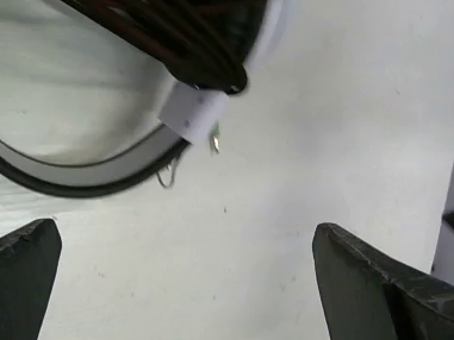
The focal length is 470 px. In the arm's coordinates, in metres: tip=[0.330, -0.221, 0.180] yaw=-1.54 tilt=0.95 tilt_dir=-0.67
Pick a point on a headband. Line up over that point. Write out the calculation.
Headband: at (31, 158)
Spot straight below the gripper: (24, 173)
Gap right in the image ≈ 0.014 m
Gap up in the image ≈ 0.004 m
Image right, in the arm's axes = (cos(yaw), sin(yaw)) = (cos(-1.54), sin(-1.54)) = (0.031, -1.000)
Image up, in the arm's axes = (-sin(yaw), cos(yaw)) = (1.000, 0.031)
Move = gap right * image right + gap up * image up = 0.014 * (0.031, -1.000) + 0.004 * (1.000, 0.031) = (0.004, -0.014) m
Goal = tip + move = (0.330, -0.221) + (0.004, -0.014) = (0.334, -0.235) m
Length of the move = sqrt(0.004^2 + (-0.014)^2) = 0.015 m
Lined up before moving (within 0.02 m)? 0.015 < 0.02, so yes
